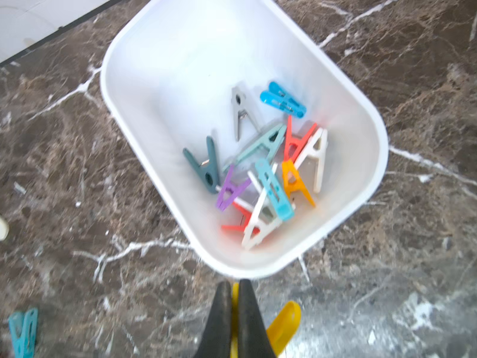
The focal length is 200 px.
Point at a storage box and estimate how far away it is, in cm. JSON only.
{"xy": [165, 46], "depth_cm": 22.3}
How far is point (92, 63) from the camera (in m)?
0.28
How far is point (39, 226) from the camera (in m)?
0.27
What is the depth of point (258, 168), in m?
0.19
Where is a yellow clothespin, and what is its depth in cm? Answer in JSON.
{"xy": [285, 322], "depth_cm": 9.7}
